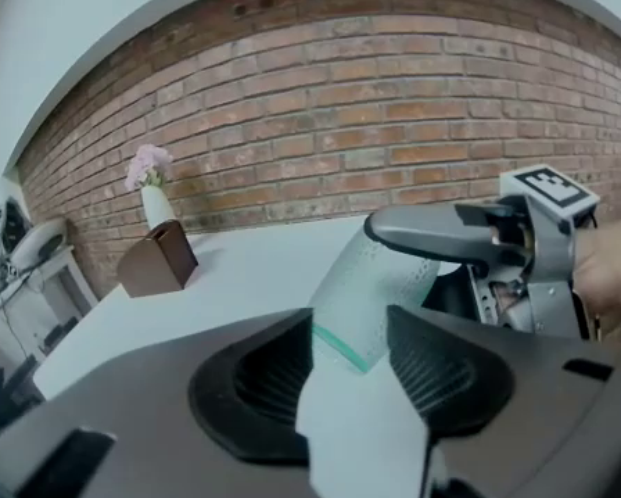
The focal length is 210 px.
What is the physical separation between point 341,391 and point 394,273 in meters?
0.160

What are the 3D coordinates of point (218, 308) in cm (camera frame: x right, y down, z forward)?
(-16.0, 10.4, 36.2)

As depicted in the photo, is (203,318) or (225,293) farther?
(225,293)

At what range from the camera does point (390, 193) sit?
1.743 ft

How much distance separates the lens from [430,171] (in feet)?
1.567

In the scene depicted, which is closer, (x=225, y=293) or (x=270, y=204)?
(x=225, y=293)

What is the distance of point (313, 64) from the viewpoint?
0.398 m

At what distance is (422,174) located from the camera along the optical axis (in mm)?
486

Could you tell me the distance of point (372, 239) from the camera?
0.390ft

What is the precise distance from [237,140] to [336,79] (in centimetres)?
30.9

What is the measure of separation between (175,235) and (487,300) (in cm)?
53.6

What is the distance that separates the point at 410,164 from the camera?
0.481m

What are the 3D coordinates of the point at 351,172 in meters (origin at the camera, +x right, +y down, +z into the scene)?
(0.105, -0.203, 0.523)

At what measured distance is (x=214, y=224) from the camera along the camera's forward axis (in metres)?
0.670

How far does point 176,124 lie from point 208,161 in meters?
0.159

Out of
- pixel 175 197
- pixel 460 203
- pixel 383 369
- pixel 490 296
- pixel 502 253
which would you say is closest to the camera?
pixel 502 253

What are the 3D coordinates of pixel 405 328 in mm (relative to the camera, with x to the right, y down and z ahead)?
(40, 37, 86)

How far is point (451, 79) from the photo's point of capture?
343mm

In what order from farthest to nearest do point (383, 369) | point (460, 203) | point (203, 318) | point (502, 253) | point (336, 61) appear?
point (460, 203) → point (336, 61) → point (203, 318) → point (383, 369) → point (502, 253)

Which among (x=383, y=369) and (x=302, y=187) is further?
(x=302, y=187)

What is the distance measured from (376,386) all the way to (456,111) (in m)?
0.616

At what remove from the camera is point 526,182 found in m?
0.096

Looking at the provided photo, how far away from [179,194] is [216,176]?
16.5 centimetres
